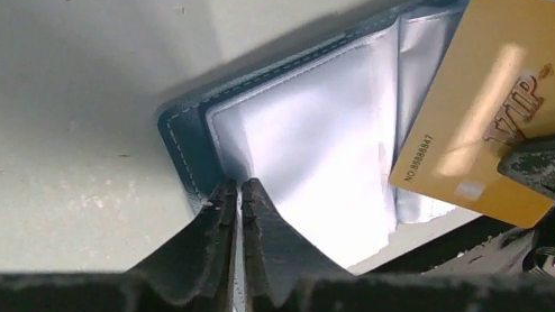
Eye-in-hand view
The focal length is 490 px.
(1) If the orange-tan credit card at column 554, row 67 gets towed away from the middle of the image, which side goes last, right or left?
Solution: left
(2) After a quarter turn clockwise of the image, which of the orange-tan credit card at column 554, row 67 or the wallet at column 299, row 126 lies closer to the left edge?
Solution: the wallet
(3) Plotting raw top-origin pixel (x, y) centers on a standard y-up chart, which point sits nearer the chart's top, the orange-tan credit card at column 554, row 67 or the wallet at column 299, row 126?
Solution: the wallet
(4) Measured horizontally, which is nearer the left border of the photo: the orange-tan credit card at column 554, row 67 or the wallet at column 299, row 126?
Solution: the wallet
